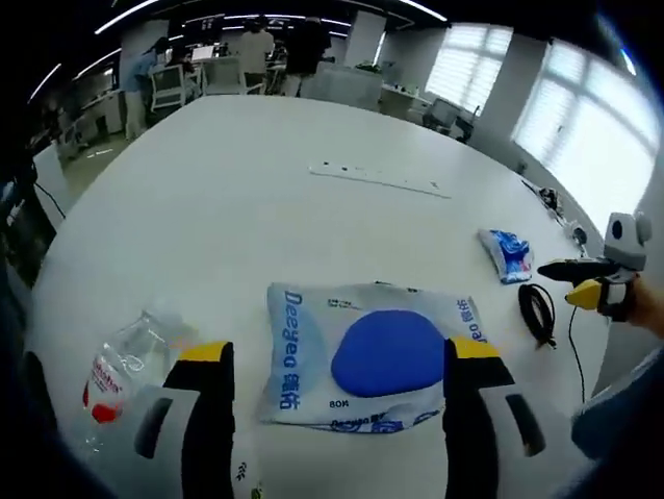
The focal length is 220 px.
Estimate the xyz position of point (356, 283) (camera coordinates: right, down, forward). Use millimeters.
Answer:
(24, 34, 213)

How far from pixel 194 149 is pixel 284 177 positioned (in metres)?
0.207

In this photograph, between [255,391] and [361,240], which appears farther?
[361,240]

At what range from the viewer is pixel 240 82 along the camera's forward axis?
138.9 centimetres

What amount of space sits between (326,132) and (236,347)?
0.475 m

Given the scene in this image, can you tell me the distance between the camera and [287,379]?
126 mm

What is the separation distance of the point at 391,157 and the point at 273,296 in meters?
0.418

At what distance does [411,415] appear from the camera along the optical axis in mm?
131

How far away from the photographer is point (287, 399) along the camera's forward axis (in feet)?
0.396

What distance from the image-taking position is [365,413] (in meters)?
0.128

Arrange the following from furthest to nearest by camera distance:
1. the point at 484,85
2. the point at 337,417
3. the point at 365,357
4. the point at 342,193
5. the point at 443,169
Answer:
the point at 484,85 > the point at 443,169 > the point at 342,193 > the point at 365,357 > the point at 337,417

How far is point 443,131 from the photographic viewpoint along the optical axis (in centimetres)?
212.4

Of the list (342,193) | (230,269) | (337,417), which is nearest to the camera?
(337,417)

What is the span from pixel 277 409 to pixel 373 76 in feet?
5.347

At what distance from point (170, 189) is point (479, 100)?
3617 mm

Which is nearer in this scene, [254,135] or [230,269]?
[230,269]

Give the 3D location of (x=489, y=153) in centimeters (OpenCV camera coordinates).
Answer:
(110.5, -67.4, 114.4)

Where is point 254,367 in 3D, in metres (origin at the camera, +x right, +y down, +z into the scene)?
(-0.059, 0.089, 0.142)

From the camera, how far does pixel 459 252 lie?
284 millimetres

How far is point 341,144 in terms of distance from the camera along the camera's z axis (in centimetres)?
43.4

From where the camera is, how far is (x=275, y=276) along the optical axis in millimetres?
198

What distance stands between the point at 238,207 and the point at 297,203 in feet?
0.242

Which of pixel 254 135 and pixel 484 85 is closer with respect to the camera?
pixel 254 135
